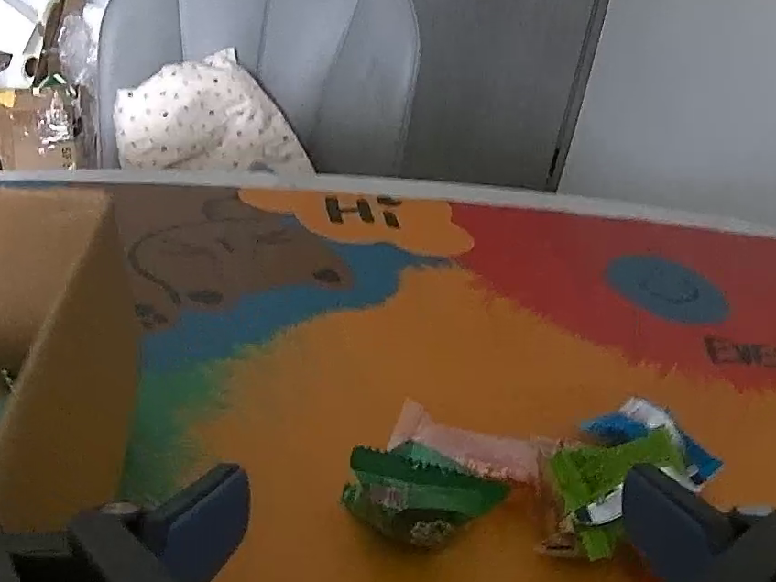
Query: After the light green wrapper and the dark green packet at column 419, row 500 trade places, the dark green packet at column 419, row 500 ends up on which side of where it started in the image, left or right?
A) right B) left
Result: A
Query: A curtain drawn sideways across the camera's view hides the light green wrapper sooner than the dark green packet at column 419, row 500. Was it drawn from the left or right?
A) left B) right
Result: B
